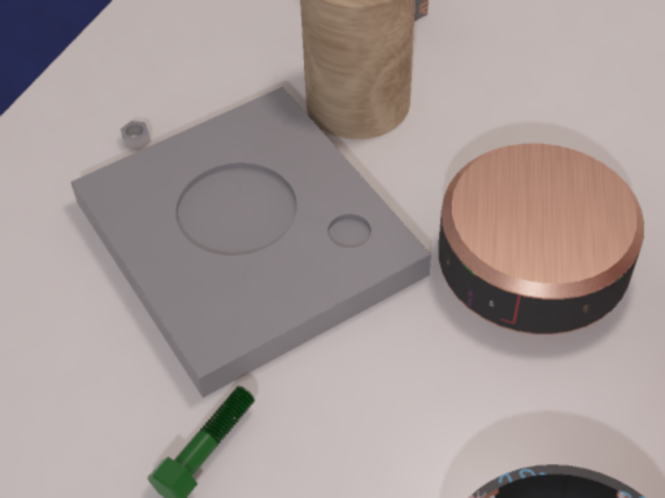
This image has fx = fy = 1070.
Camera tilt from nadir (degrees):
38
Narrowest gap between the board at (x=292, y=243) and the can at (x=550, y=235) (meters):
0.005
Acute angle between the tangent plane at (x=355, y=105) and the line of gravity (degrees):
0
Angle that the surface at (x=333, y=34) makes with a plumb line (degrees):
0
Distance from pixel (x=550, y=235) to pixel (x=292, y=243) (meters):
0.110
